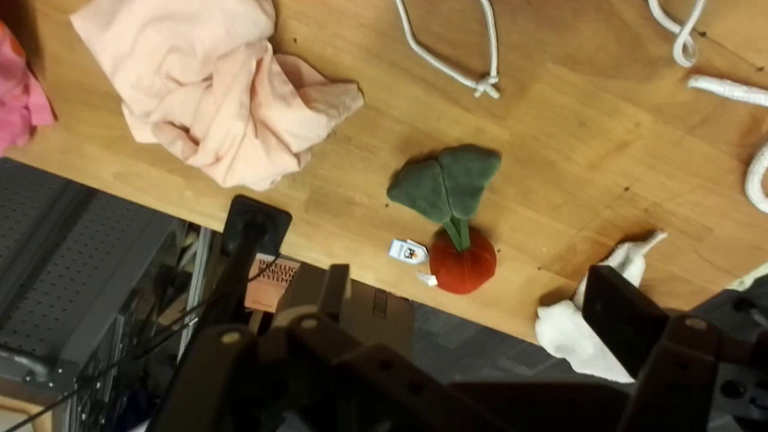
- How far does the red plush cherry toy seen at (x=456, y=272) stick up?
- 67 millimetres
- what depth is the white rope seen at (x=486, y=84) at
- 415 millimetres
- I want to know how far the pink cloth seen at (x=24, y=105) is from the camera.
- 475 millimetres
